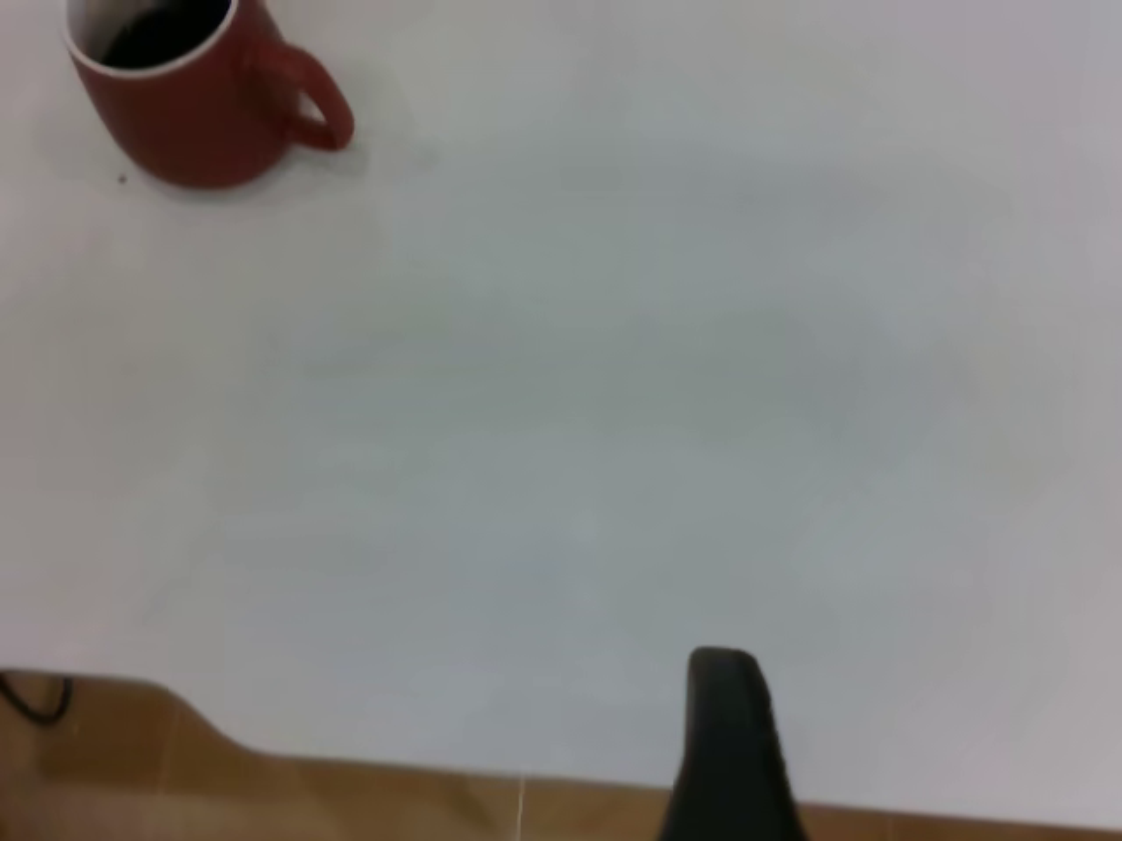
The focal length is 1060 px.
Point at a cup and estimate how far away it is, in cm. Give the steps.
Pixel: (184, 114)
Opposite edges: (88, 94), (342, 94)
Size in the image = 342 - 88 = 254 px
Real size: about 11.3 cm
Distance = focal length * real size / size in the image = 1060 * 11.3 / 254 = 47.2 cm
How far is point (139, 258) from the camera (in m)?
0.532
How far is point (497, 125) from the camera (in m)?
0.547
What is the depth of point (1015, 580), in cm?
45.2
